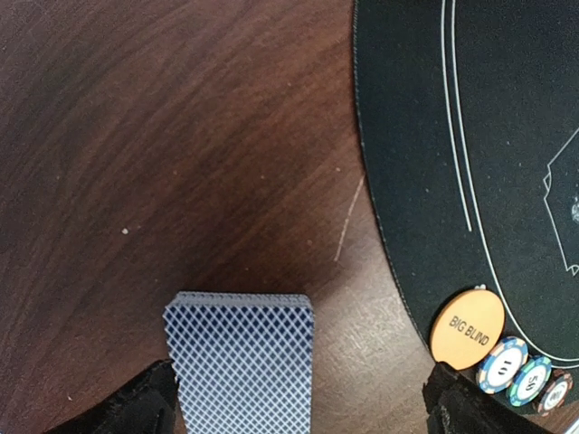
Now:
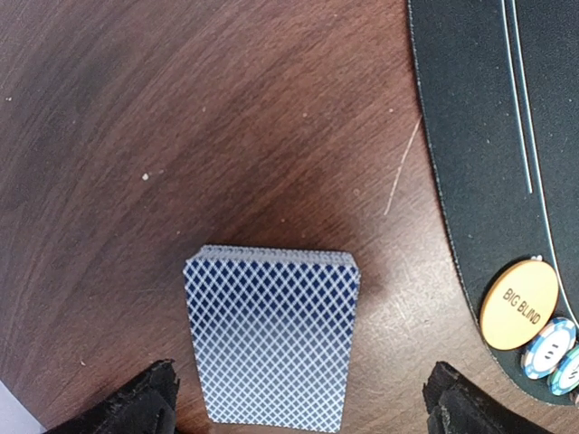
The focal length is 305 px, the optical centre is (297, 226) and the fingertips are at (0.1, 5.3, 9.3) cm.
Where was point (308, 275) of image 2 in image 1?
[269, 316]
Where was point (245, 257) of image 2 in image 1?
[216, 302]
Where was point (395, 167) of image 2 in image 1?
[343, 219]
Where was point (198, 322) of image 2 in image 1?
[177, 358]
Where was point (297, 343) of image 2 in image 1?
[264, 374]
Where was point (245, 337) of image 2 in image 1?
[219, 370]
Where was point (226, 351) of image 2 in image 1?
[203, 383]
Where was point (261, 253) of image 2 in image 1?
[229, 298]
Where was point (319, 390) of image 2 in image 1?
[287, 414]
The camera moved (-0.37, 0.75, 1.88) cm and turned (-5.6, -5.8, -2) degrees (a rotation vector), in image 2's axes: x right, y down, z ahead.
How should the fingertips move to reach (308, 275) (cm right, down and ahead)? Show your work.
In image 1: (269, 316)
Lens distortion: too large to triangulate
Depth ≈ 10.4 cm
Right of the camera = (x - centre x) · depth / focal length = (308 - 297) · 10.4 / 305 = 0.4 cm
Down from the camera = (y - centre y) · depth / focal length = (275 - 226) · 10.4 / 305 = 1.7 cm
Offset = (right, down, depth) - fingertips = (0.4, 1.7, 10.4) - (0.1, 5.3, 9.3) = (0.3, -3.6, 1.1) cm
Would closing now pinch that exact spot? no
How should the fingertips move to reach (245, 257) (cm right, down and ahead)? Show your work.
In image 1: (216, 302)
Lens distortion: too large to triangulate
Depth ≈ 10.7 cm
Right of the camera = (x - centre x) · depth / focal length = (245 - 297) · 10.7 / 305 = -1.8 cm
Down from the camera = (y - centre y) · depth / focal length = (257 - 226) · 10.7 / 305 = 1.1 cm
Offset = (right, down, depth) - fingertips = (-1.8, 1.1, 10.7) - (0.1, 5.3, 9.3) = (-1.9, -4.2, 1.4) cm
Would closing now pinch that exact spot? no
